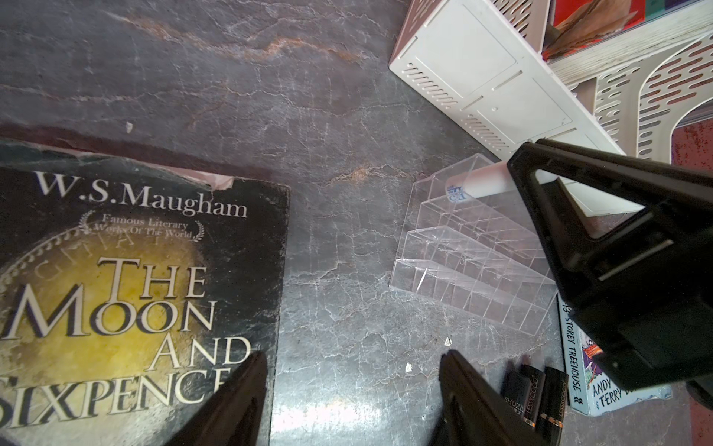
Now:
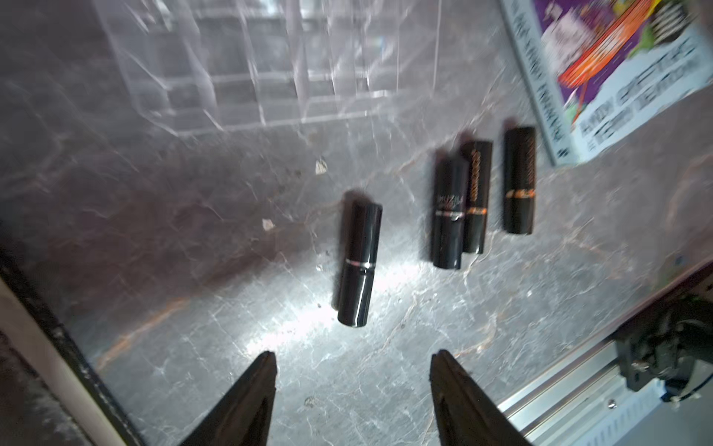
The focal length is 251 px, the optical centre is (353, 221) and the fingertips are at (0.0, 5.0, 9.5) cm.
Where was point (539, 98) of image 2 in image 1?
[568, 354]
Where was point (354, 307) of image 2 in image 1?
out of view
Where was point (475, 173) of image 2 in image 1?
[533, 392]
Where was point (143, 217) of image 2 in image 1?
[350, 329]
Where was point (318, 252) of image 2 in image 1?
[427, 404]
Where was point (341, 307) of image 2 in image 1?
out of view
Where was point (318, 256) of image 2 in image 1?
[426, 407]
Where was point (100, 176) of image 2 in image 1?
[344, 293]
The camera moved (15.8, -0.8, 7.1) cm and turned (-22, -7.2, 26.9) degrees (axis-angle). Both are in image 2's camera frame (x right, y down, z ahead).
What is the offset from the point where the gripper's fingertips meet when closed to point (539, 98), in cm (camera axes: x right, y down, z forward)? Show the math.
Match in image 1: (568, 354)
Lens distortion: small
With the camera's turn undone = (568, 354) rotated by (22, 7.2, -26.9) degrees = (635, 137)
Shift in x = 635 - 539 = 96 px
Pixels from centre = 635 - 353 = 282 px
Depth = (focal length × move right - pixels from centre × move ahead) / shift = (251 × 15.8 - 282 × 7.1) / 96 = (3965.8 - 2002.2) / 96 = 1963.6 / 96 = 20.5 cm
Right of the camera ≈ 15.2 cm
Down from the camera ≈ -9.4 cm
From the fingertips = (right, down, depth) - fingertips = (15.2, -9.4, 20.5) - (0.0, 5.0, 9.5) = (15.2, -14.4, 11.0) cm
Would the fingertips close on that exact spot? no
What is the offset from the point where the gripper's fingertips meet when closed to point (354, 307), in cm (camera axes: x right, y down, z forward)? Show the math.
Match in image 1: out of view, so can't triangulate
Estimated depth ≈ 16.0 cm
Right of the camera ≈ 0.0 cm
Down from the camera ≈ 5.2 cm
From the fingertips = (right, down, depth) - fingertips = (0.0, 5.2, 16.0) - (0.0, 5.0, 9.5) = (0.0, 0.2, 6.5) cm
Would the fingertips close on that exact spot? no
